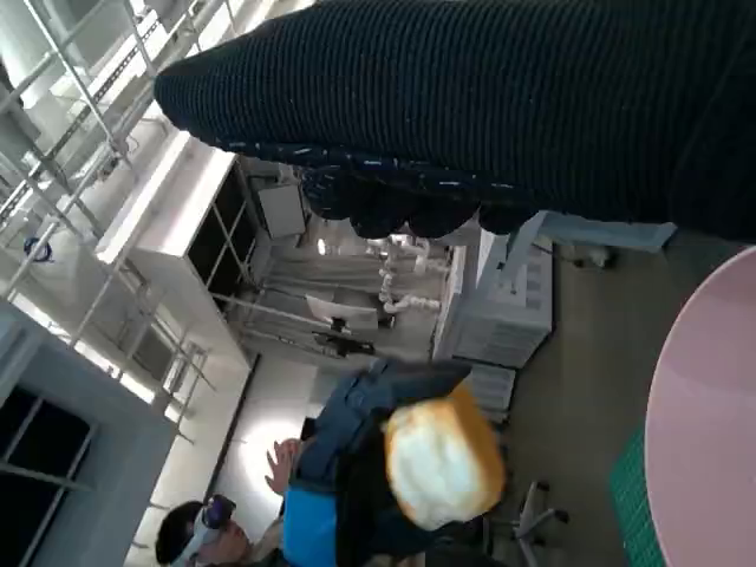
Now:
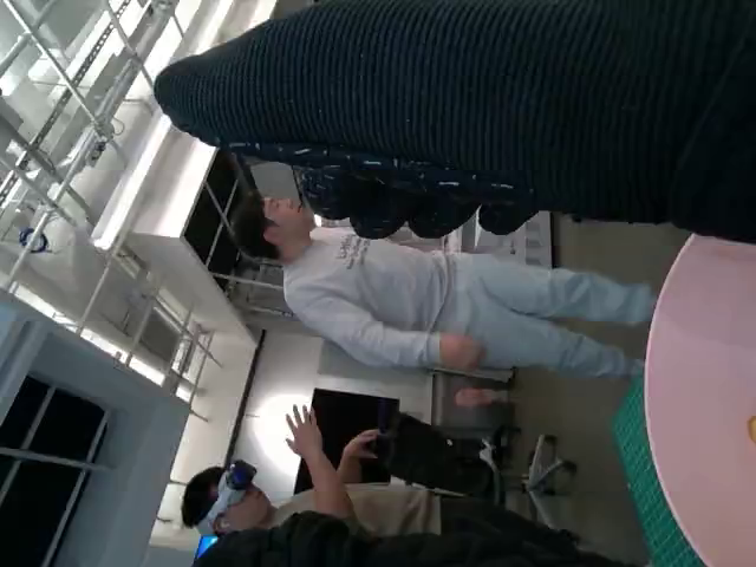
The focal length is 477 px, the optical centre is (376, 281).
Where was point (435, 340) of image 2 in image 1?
moved
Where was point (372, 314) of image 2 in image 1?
moved
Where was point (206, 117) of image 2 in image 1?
on the gripper
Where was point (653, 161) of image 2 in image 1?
on the gripper
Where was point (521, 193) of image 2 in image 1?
on the gripper
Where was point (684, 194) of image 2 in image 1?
on the gripper
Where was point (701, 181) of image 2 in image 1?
on the gripper
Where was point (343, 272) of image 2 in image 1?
moved
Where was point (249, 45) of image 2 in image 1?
on the gripper
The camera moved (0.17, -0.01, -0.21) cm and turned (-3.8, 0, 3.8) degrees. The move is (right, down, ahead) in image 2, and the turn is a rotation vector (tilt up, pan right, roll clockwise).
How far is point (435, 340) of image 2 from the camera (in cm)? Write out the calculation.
Same point in image 1: it moved, so can't triangulate
Estimated depth: about 118.2 cm
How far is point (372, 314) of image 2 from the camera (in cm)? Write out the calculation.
Same point in image 1: it moved, so can't triangulate
Estimated depth: about 128.9 cm
